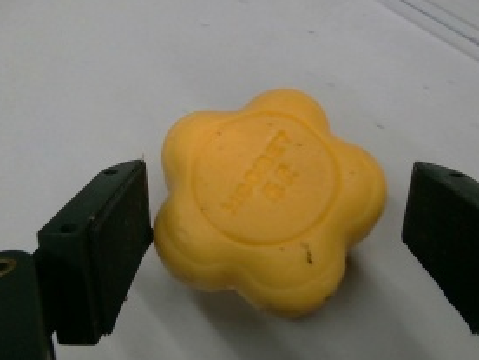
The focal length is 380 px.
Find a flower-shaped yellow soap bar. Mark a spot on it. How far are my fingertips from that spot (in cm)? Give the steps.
Where the fingertips would meet: at (274, 192), depth ≈ 11.2 cm
Flower-shaped yellow soap bar: at (276, 200), depth ≈ 9.4 cm
Ahead = object depth - fingertip depth = 9.4 - 11.2 = -1.8 cm
Right of the fingertips ≈ -0.1 cm
Down from the fingertips ≈ 0.1 cm
Distance = √(ahead² + right² + down²) = √((-1.8)² + (-0.1)² + 0.1²) = 1.8 cm
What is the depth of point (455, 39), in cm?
15.9
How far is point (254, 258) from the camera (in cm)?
9.0
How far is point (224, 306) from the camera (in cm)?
11.7
